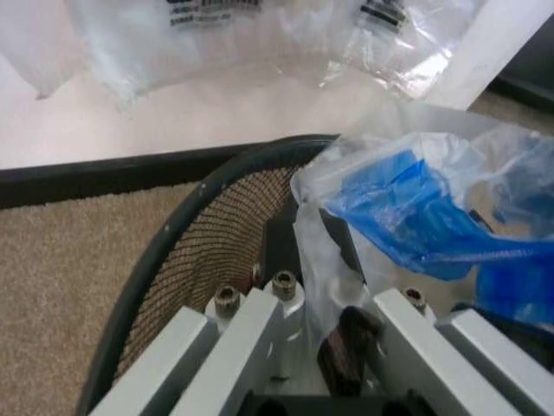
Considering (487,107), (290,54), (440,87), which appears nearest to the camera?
(290,54)

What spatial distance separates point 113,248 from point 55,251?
0.062 meters

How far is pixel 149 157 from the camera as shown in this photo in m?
0.366

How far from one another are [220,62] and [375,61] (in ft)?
0.542

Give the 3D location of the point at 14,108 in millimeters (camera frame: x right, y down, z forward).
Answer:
(-248, -73, 266)

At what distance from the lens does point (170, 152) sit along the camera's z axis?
0.376m

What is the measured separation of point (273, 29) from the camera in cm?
24.4

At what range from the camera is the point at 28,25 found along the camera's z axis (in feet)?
0.493

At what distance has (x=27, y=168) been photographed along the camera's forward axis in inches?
12.43

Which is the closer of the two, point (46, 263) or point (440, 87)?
point (46, 263)

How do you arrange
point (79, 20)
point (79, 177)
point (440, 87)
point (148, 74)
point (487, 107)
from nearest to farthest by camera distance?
1. point (79, 20)
2. point (148, 74)
3. point (79, 177)
4. point (440, 87)
5. point (487, 107)

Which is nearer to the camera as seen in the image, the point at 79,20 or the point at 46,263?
the point at 79,20

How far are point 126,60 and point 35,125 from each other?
0.167 meters

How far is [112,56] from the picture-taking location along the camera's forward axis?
0.187 metres

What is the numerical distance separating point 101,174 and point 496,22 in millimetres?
583

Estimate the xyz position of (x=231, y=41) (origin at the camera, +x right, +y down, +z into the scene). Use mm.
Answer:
(-36, -106, 234)

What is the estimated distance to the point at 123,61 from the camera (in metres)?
0.194

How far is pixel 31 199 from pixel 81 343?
150 mm

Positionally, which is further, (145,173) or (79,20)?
(145,173)

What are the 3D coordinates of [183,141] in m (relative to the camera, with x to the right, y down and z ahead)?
(-0.121, -0.068, 0.370)

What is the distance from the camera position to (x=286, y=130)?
42.4 centimetres

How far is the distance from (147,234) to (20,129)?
0.154 meters

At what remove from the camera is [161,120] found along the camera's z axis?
0.334 metres
